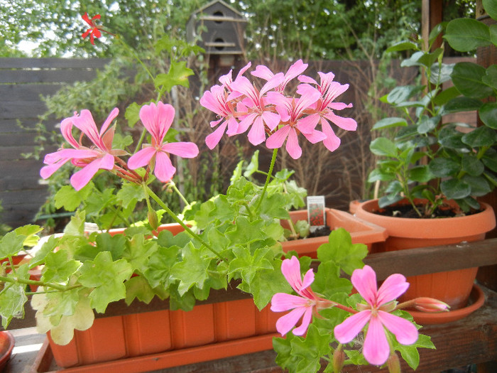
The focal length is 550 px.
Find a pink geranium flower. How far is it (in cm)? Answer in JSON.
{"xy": [377, 315], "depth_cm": 26.6}
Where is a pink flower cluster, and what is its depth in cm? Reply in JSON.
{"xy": [109, 155], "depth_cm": 29.7}
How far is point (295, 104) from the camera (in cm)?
32.6
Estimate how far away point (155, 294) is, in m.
0.40
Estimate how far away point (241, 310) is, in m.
0.43
